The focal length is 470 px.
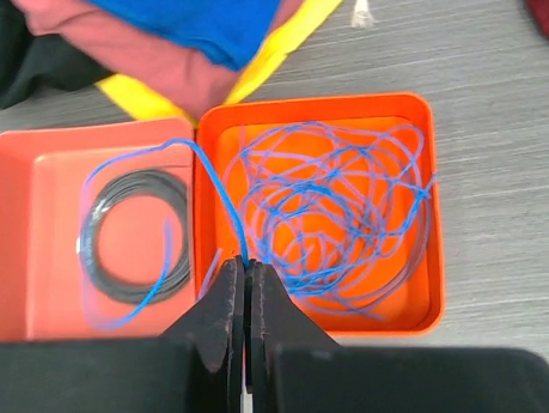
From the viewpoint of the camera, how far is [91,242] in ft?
1.393

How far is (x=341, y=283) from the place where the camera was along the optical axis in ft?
1.307

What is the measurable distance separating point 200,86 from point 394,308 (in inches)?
9.52

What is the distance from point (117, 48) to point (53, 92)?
14.2 cm

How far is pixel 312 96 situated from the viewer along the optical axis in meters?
0.431

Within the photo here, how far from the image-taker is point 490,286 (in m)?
0.387

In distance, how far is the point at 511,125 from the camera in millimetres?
406

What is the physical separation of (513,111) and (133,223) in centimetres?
35.1

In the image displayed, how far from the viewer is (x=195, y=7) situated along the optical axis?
0.341 meters

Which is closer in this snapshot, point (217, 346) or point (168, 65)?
point (217, 346)

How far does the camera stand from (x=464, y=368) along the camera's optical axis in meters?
0.033

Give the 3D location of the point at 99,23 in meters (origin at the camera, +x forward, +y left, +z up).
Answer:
(0.346, 0.130, 0.136)

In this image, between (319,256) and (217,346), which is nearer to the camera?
(217,346)

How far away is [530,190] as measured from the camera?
39.6 cm

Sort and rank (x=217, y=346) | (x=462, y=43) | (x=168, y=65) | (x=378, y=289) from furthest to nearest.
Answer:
(x=462, y=43), (x=378, y=289), (x=168, y=65), (x=217, y=346)

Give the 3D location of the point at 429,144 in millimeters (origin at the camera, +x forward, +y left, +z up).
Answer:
(360, -118, 47)

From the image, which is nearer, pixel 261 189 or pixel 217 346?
pixel 217 346

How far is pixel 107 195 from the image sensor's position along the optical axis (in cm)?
43.0

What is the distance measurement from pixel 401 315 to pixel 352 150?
146 millimetres

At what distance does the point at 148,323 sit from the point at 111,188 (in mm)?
129

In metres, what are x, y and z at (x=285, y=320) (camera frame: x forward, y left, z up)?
(0.093, -0.002, -0.023)

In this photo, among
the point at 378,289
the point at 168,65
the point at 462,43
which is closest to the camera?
the point at 168,65

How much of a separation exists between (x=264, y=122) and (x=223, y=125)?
0.037m
